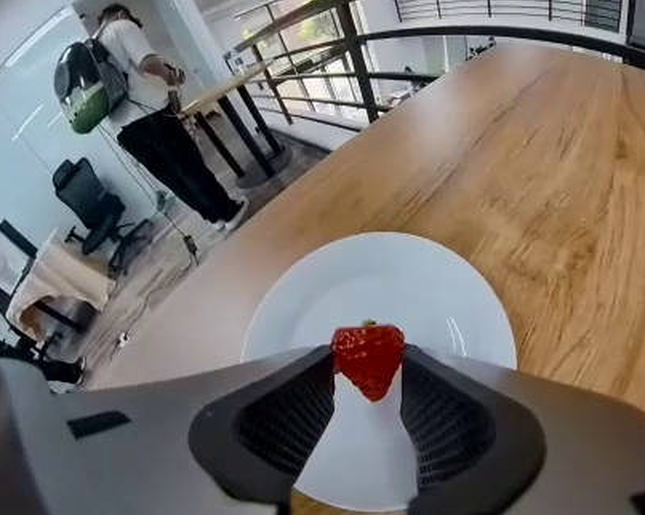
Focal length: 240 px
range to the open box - Not visible
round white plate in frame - True
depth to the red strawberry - 9.8 centimetres
